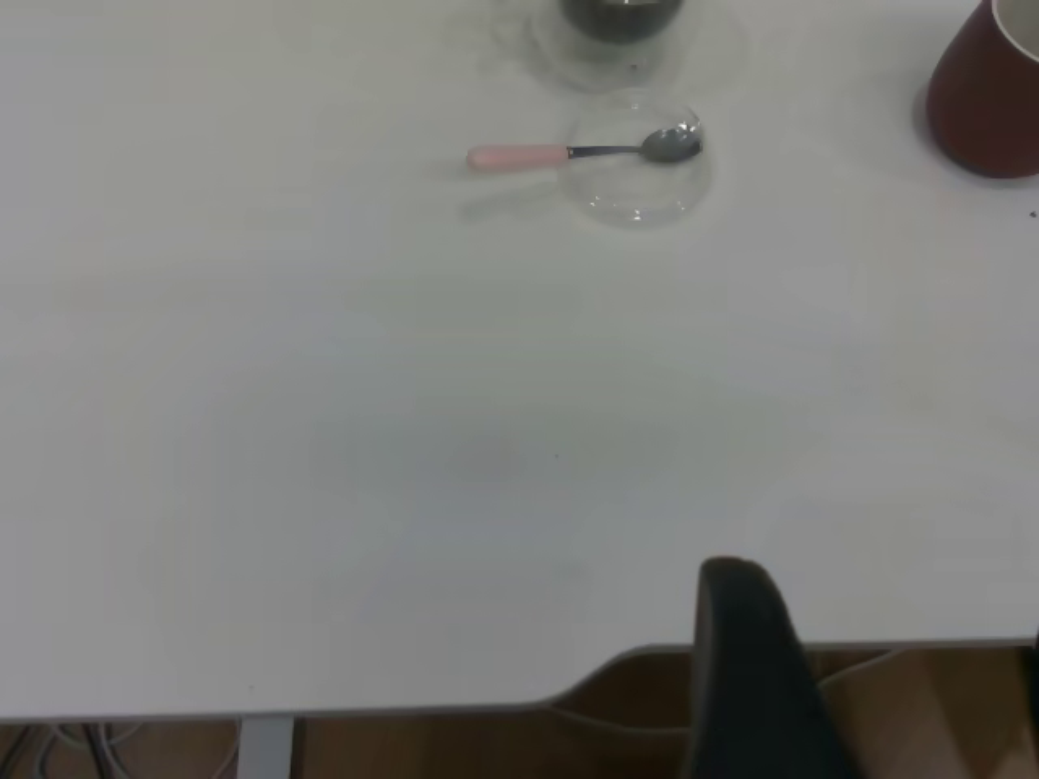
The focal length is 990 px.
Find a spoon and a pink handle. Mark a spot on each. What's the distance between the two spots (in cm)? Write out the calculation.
Spoon: at (672, 145), depth ≈ 57.9 cm
Pink handle: at (484, 158), depth ≈ 57.3 cm
Difference in the image plane ≈ 10.9 cm
Depth difference = 57.9 - 57.3 = 0.6 cm
Straight-line distance = √(difference in the image plane² + depth difference²) = √(10.9² + 0.6²) = 10.9 cm
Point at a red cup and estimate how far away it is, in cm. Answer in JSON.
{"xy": [982, 96], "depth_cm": 53.6}
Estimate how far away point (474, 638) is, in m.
0.46
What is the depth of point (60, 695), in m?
0.45
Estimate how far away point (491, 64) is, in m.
0.60
